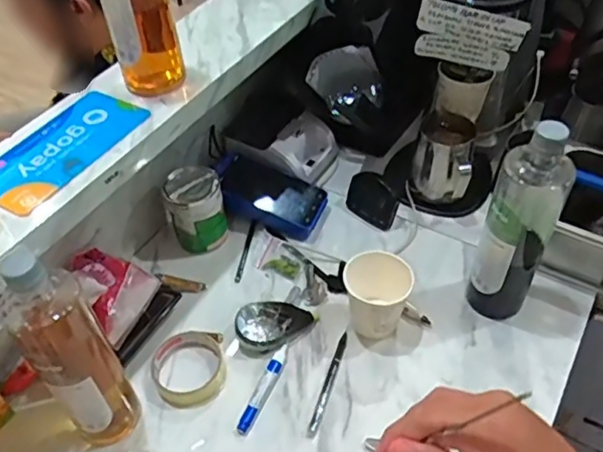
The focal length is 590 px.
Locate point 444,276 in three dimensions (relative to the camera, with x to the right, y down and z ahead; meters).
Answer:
(0.187, 0.066, 0.769)

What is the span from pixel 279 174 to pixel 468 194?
27.1cm

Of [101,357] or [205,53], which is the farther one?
[205,53]

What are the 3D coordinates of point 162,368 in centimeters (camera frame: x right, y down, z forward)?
(-16.6, 17.0, 69.5)

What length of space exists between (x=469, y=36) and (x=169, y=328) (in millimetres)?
515

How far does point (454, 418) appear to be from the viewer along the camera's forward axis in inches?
13.12

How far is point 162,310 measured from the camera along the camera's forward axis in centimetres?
72.9

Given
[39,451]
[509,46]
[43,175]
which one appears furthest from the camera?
[509,46]

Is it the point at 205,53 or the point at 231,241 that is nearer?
the point at 205,53

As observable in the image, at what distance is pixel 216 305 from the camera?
0.757 m

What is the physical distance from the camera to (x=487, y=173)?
88.9cm

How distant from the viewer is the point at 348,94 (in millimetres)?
884

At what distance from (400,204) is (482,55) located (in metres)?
0.237

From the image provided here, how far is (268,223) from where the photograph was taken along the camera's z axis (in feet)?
2.702

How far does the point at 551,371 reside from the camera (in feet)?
2.213

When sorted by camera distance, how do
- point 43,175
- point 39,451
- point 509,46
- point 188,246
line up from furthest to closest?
point 188,246, point 509,46, point 39,451, point 43,175

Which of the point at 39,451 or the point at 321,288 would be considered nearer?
the point at 39,451

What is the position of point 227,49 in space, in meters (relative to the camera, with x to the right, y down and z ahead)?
(-0.090, -0.216, 0.718)

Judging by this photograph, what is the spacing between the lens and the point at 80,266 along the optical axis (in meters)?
0.696

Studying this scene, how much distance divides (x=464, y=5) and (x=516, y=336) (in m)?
0.398

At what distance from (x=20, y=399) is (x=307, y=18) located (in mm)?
595

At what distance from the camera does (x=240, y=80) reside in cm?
71.1

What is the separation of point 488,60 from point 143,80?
0.421 metres
